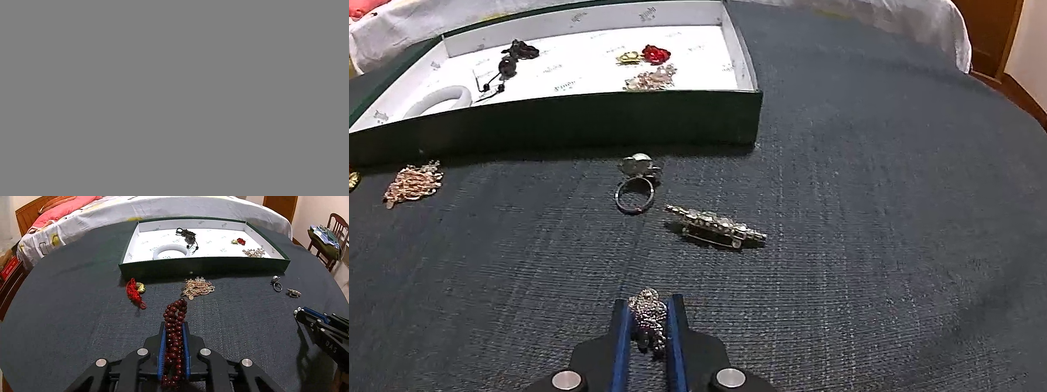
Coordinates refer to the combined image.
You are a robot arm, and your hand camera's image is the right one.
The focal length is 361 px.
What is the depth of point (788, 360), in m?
0.115
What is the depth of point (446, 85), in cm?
29.8
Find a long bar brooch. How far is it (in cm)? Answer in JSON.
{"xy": [717, 227], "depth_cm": 14.8}
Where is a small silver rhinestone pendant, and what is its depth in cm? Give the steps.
Pixel: (648, 318)
Endpoints: (646, 288), (651, 354)
Size in pixels = sqrt((651 - 646)^2 + (354 - 288)^2) = 66 px
True size ≈ 2.4 cm
Depth = focal length * true size / size in pixels = 361 * 2.4 / 66 = 13.1 cm
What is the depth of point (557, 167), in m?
0.194
